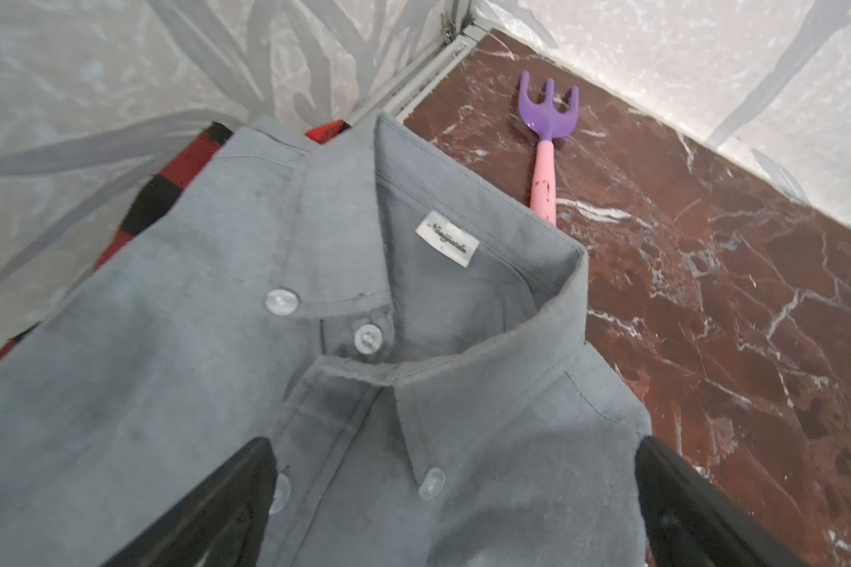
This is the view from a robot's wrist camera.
if the hand moves 11 cm straight ahead, does it still fall short of the collar

no

Lateral offset, tool tip to the grey cloth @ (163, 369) in centimeters? Just the number. Use signs: + is right.

-12.4

How far should I advance the hand so its fingertips are level with the grey cloth in centimeters? Just the number.

5.9

In the left-right direction, how far is the collar from the fingers in centimeters? Just the number. Count right as positive.

+1.2

